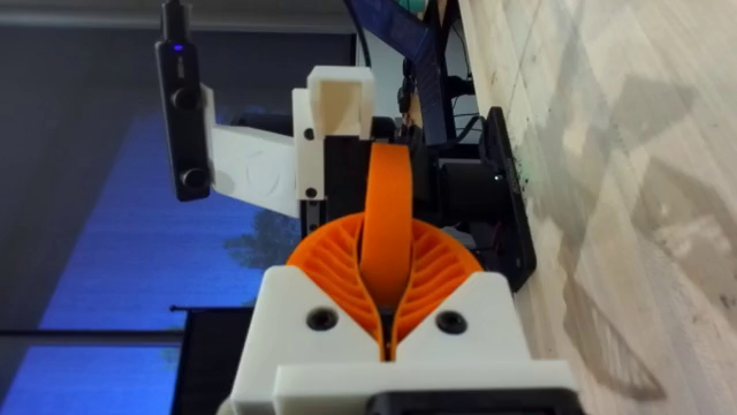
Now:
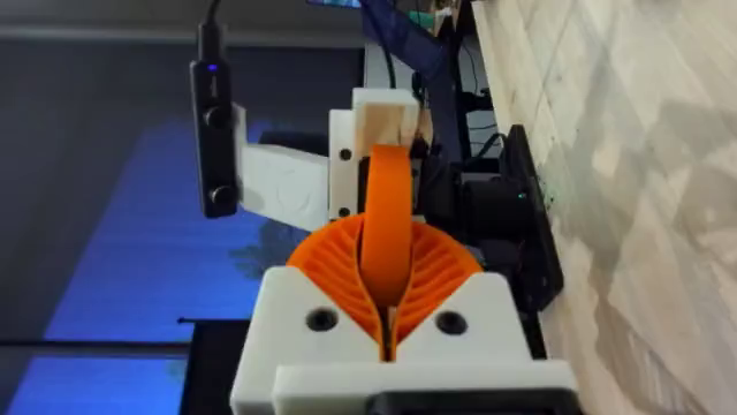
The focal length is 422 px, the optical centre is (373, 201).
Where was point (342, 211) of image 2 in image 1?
[309, 191]
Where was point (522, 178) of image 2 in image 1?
[499, 159]
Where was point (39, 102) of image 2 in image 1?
[26, 90]
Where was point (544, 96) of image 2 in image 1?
[520, 77]
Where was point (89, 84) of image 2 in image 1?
[76, 72]
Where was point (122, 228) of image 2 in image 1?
[114, 218]
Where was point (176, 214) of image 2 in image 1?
[168, 204]
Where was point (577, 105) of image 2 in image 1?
[549, 85]
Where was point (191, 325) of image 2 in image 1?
[184, 313]
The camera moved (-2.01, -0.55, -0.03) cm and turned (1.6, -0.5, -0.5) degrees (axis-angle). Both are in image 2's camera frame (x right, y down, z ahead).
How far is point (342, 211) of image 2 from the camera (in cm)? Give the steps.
Match in image 1: (309, 191)
Lens distortion: small
With the camera's turn undone = (309, 191) rotated by (-1.6, 0.5, 0.5) degrees = (313, 202)
Parallax in x = 313 − 342 = -29 px
Pixels from centre = 313 − 373 = -60 px
Depth = (focal length × move right − pixels from centre × move ahead) / parallax = (422 × (-2.01) − (-60) × (-0.03)) / (-29) = (-848.22 − 1.8) / (-29) = -850.02 / (-29) = 29.3 cm
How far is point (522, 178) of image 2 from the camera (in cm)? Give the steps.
Match in image 1: (499, 159)
Lens distortion: small
With the camera's turn undone = (499, 159) rotated by (-1.6, 0.5, 0.5) degrees = (503, 172)
Parallax in x = 503 − 522 = -19 px
Pixels from centre = 503 − 373 = 130 px
Depth = (focal length × move right − pixels from centre × move ahead) / parallax = (422 × (-2.01) − 130 × (-0.03)) / (-19) = (-848.22 − (-3.9)) / (-19) = -844.32 / (-19) = 44.4 cm
